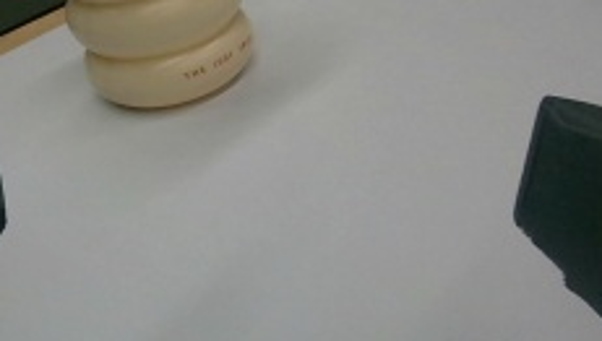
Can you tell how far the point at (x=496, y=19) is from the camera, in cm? about 34.6 cm
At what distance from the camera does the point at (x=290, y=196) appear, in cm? about 24.2 cm
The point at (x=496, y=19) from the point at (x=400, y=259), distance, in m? about 0.198 m
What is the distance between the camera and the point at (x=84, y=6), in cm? about 27.4 cm
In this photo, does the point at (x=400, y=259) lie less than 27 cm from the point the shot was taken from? yes
